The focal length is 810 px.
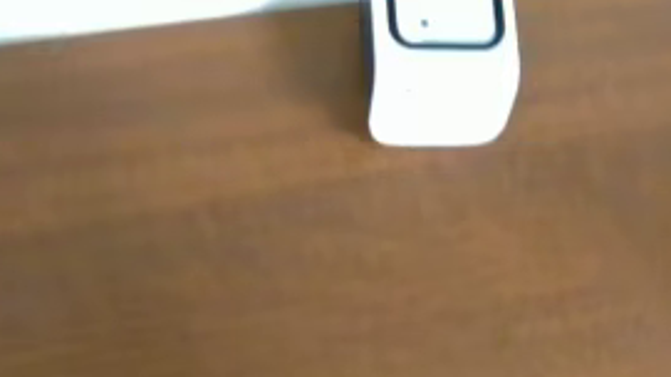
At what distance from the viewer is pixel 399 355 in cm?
44.5

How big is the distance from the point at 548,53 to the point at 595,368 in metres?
0.24

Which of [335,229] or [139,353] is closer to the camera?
[139,353]

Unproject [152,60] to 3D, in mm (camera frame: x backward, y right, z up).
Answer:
(-548, -122, 84)

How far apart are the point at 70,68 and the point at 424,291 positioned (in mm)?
273

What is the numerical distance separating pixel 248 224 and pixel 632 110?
0.940 feet

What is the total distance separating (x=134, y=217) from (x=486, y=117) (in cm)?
22.8

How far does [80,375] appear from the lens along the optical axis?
41.9 cm

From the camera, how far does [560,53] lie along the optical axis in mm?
597

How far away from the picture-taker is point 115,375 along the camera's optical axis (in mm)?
421

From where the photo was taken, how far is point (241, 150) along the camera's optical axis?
1.689ft

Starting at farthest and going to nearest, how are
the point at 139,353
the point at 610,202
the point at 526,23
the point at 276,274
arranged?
the point at 526,23
the point at 610,202
the point at 276,274
the point at 139,353

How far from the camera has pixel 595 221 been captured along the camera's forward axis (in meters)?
0.51

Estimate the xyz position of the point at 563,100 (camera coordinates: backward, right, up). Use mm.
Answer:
(-570, 159, 60)

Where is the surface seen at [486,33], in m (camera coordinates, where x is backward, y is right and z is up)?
(-0.501, 0.092, 0.093)

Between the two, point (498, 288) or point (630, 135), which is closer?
point (498, 288)

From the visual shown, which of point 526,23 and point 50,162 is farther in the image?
point 526,23

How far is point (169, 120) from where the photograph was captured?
1.710ft

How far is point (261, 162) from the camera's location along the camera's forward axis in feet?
1.68

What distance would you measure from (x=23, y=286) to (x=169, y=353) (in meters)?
0.09

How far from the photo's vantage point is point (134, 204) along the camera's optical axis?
48.3 centimetres

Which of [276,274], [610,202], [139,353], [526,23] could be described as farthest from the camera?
[526,23]

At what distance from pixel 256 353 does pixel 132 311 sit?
0.07 meters
